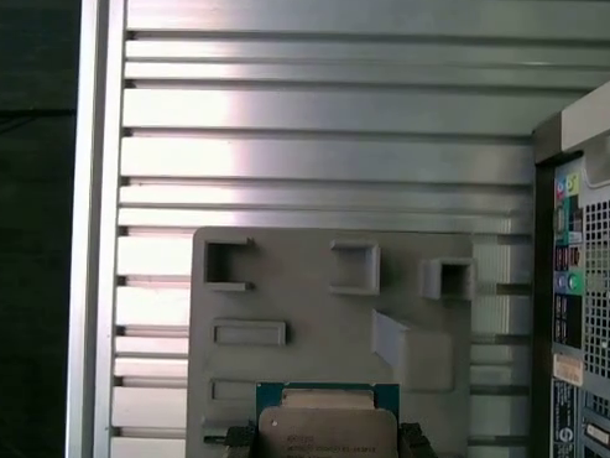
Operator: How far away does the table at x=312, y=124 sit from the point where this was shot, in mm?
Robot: About 398 mm from the camera.
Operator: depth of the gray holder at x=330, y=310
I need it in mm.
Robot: Estimated at 379 mm.
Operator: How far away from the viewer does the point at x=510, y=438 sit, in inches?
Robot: I'd say 15 in.
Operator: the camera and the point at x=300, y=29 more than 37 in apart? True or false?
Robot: False.
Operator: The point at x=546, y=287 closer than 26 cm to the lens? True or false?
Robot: False.
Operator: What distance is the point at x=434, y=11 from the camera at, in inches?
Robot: The camera is 16 in from the point at x=434, y=11.
